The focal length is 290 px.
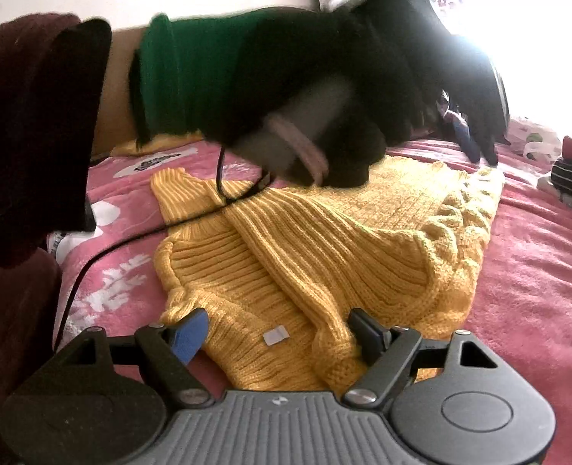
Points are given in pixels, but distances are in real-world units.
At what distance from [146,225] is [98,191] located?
9.55 inches

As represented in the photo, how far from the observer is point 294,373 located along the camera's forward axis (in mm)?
129

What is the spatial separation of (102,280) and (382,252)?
0.239 m

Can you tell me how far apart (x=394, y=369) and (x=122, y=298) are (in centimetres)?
21.3

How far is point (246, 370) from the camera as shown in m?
0.132

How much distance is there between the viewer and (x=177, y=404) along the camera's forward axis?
0.052m

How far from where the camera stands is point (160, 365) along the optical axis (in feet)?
0.217

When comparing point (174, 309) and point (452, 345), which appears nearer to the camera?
point (452, 345)

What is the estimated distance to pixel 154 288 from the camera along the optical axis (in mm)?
215

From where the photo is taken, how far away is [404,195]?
0.900 feet

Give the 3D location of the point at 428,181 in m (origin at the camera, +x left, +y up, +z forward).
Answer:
(-0.168, 0.061, 0.303)

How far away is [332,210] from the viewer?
230mm

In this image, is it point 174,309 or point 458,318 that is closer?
point 458,318

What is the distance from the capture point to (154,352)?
0.236 feet

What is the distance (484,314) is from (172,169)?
495 millimetres

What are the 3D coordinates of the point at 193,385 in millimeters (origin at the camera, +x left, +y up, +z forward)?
(22, -37, 59)

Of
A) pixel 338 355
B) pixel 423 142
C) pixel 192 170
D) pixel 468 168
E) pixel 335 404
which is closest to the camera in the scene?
pixel 335 404
